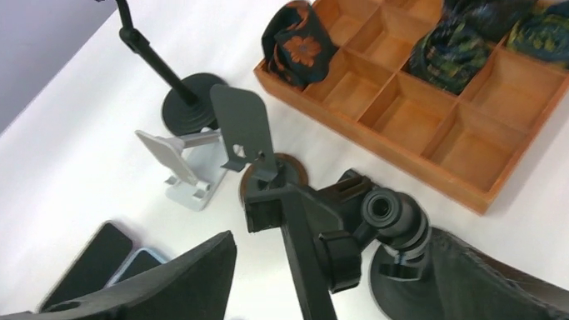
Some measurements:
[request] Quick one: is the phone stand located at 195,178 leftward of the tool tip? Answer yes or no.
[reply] yes
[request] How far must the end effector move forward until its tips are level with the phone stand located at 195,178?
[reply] 0.225 metres
